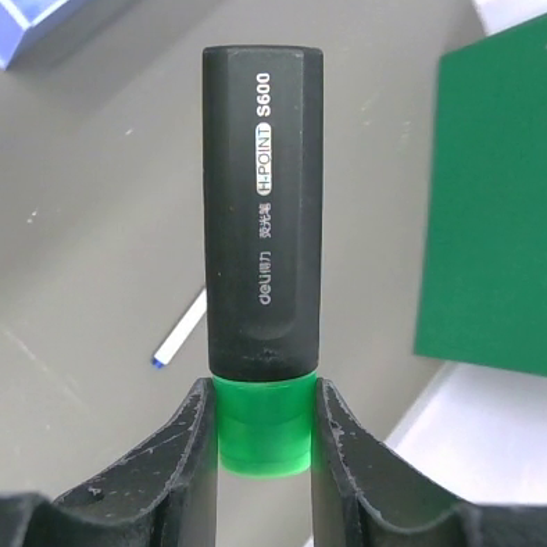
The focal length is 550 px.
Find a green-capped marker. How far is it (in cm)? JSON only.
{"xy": [263, 92], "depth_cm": 11.0}
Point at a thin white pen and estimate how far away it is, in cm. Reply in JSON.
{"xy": [195, 314], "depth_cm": 39.8}
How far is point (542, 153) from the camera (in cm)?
42.2
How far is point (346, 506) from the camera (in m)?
0.073
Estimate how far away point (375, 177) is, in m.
0.485
